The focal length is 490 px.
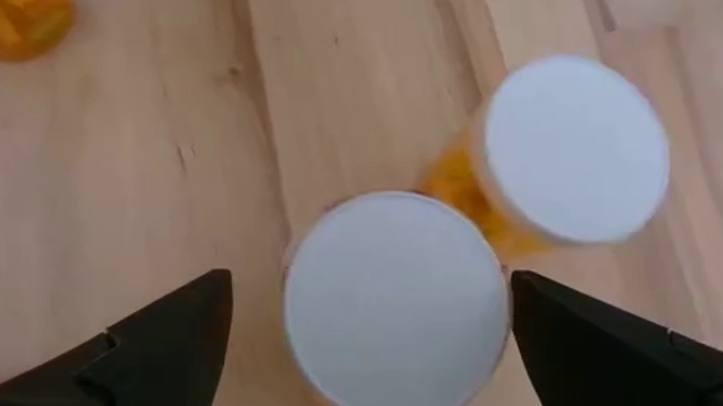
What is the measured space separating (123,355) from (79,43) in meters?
0.142

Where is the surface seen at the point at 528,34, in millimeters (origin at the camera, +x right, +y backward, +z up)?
(66, -197, 67)

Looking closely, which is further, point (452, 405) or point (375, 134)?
point (375, 134)

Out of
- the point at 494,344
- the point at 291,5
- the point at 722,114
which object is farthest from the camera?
the point at 722,114

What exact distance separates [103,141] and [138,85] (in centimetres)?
2.3

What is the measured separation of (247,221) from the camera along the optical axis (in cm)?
16.0

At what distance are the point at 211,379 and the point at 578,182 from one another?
8.8 centimetres

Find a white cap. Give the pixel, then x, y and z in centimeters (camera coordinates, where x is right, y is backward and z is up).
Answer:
(397, 309), at (0.7, -9.5, -2.1)

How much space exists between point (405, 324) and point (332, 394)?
0.019m

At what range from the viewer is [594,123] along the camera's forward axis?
11.5 centimetres

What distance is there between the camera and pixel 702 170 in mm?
196

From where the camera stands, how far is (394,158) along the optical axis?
0.175 meters

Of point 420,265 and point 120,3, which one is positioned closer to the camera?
point 420,265

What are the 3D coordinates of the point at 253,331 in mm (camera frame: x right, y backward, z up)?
(-34, -152, -40)

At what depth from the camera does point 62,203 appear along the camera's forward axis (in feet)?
0.494

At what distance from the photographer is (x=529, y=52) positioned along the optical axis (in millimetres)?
195

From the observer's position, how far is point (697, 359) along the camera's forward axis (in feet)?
0.225

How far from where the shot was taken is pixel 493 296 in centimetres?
10.0
